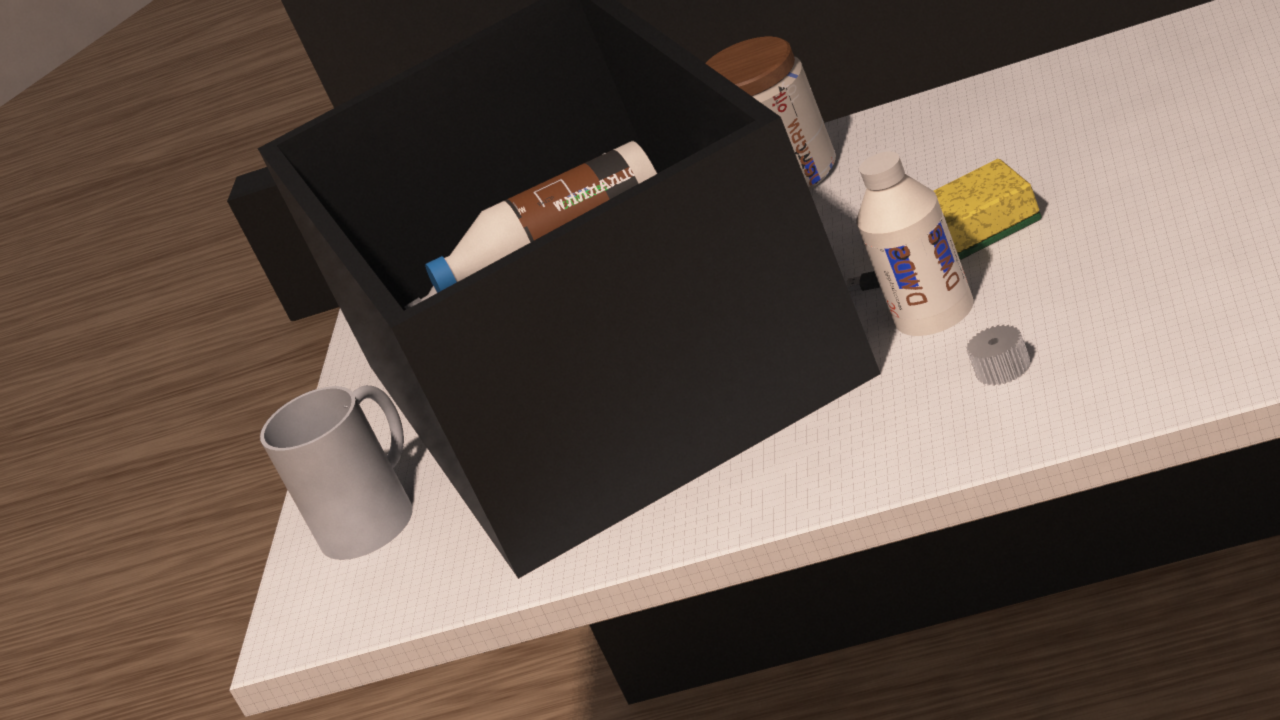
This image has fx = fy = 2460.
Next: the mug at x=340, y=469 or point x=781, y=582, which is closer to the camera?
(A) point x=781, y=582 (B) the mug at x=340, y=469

B

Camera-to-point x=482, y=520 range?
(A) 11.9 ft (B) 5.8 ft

B

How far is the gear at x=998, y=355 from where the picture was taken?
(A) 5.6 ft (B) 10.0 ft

A

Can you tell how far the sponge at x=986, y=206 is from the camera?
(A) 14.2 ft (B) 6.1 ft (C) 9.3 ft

B

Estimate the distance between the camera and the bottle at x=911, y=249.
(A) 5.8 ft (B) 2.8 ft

A

